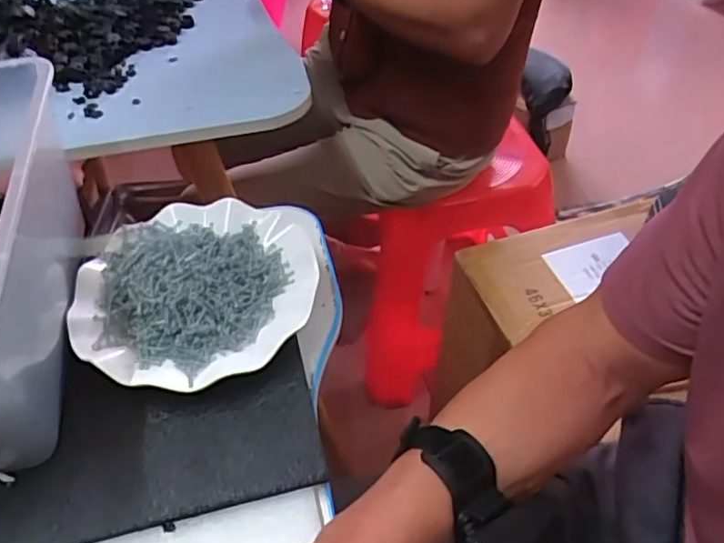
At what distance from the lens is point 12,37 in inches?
26.37

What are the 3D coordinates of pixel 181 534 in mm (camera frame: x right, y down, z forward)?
(-110, 160, 359)

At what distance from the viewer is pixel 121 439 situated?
0.391m

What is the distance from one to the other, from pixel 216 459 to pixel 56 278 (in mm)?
197

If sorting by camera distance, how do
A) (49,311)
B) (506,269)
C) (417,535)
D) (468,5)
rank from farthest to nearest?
(506,269)
(468,5)
(49,311)
(417,535)

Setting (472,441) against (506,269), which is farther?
(506,269)

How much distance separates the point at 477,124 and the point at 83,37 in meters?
0.473

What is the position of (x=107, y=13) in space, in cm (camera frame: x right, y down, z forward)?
(-29.5, -30.0, 69.5)

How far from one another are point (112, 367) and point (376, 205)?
0.477 m

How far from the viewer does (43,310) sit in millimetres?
427

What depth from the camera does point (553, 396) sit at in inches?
14.87

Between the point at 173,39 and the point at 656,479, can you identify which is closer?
the point at 656,479

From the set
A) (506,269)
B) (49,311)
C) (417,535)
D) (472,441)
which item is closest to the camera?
(417,535)

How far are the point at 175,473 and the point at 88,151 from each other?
31.0 centimetres

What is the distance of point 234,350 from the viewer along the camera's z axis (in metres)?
0.421

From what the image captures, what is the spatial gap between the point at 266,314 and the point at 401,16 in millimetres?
334

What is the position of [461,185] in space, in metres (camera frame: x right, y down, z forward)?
(0.143, -0.124, 0.851)

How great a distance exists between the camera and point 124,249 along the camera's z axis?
1.576ft

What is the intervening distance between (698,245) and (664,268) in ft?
0.089

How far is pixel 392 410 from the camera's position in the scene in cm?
116.8

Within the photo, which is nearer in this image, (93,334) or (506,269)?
(93,334)

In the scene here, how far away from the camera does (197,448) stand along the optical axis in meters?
0.386

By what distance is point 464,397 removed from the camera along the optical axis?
391mm
